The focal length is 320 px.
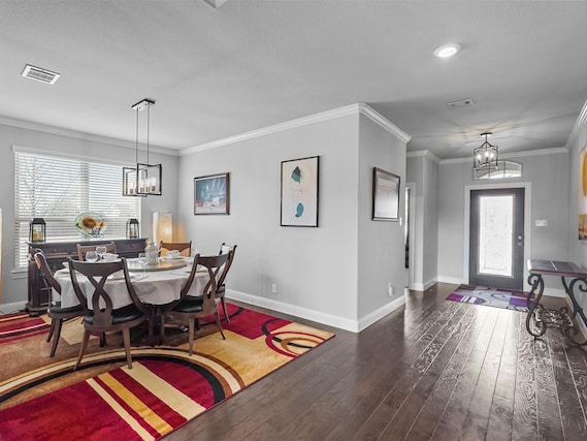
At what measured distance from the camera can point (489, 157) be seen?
4.40m

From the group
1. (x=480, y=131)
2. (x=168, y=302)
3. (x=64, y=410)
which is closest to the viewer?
(x=64, y=410)

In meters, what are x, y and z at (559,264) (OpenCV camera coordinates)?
(3.47, 0.58, 4.31)

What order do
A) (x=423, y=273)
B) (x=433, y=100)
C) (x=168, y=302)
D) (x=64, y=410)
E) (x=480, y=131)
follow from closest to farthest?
1. (x=64, y=410)
2. (x=168, y=302)
3. (x=433, y=100)
4. (x=480, y=131)
5. (x=423, y=273)

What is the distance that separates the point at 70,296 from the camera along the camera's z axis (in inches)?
110

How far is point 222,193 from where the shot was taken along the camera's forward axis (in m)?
5.40

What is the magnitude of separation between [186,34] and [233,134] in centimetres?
283

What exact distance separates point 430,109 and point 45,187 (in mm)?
5458

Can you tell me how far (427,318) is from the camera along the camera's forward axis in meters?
4.36

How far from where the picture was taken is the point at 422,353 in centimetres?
321

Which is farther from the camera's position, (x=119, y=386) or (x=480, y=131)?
(x=480, y=131)

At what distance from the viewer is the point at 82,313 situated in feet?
9.36

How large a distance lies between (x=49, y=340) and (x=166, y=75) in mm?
2939

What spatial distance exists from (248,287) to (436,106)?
3.58 metres

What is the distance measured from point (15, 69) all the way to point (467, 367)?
490 cm

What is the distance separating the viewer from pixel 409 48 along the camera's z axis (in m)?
2.47

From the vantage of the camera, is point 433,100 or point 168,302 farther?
point 433,100

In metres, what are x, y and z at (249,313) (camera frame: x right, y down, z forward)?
(-0.62, 1.28, 4.36)

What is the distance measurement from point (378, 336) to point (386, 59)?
284cm

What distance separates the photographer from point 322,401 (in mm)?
2327

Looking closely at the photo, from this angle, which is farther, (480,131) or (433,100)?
(480,131)

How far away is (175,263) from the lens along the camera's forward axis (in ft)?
11.9

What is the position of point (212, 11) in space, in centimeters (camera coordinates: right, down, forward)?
(-53, -134, 202)
